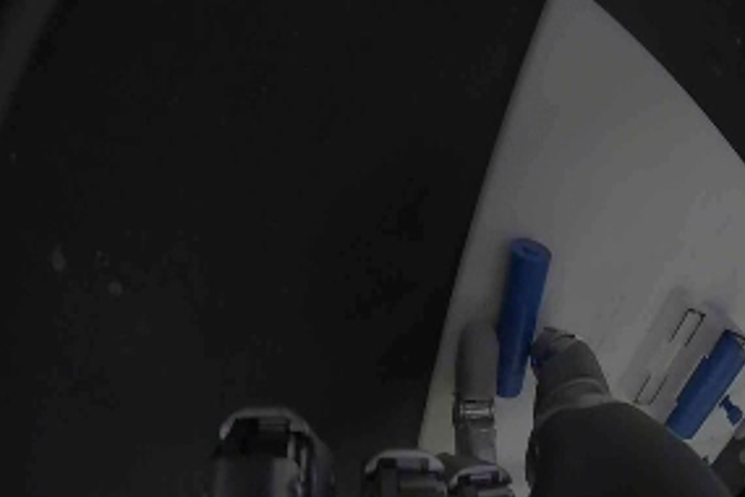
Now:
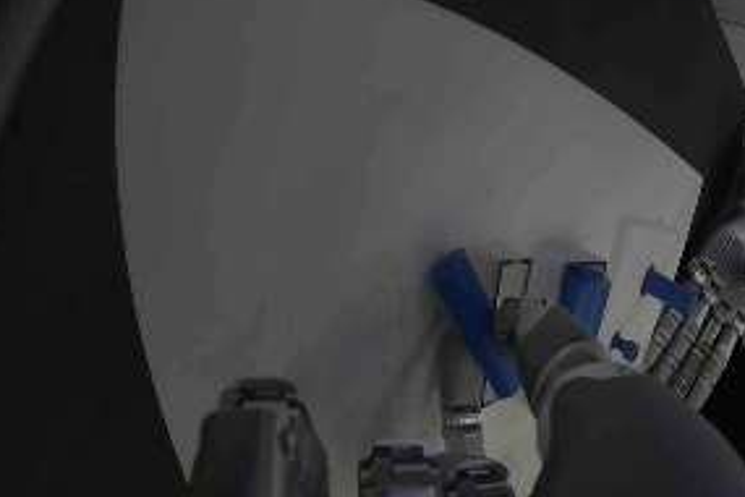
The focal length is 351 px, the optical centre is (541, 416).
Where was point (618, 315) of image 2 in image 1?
[739, 382]
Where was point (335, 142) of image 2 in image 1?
[626, 175]
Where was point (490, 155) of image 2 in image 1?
[701, 227]
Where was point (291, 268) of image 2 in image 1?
[571, 241]
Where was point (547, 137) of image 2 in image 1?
[737, 229]
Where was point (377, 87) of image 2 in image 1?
[660, 152]
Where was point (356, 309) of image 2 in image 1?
[593, 291]
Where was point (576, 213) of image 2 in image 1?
[735, 290]
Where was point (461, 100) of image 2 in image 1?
[699, 183]
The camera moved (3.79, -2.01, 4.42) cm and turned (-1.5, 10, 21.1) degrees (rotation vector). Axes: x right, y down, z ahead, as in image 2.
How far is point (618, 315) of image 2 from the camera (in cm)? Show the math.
Match in image 1: (739, 382)
Lens distortion: too large to triangulate
Depth by eye: about 25.2 cm
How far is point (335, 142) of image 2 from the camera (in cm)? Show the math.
Match in image 1: (626, 175)
Lens distortion: too large to triangulate
Depth by eye: about 7.3 cm
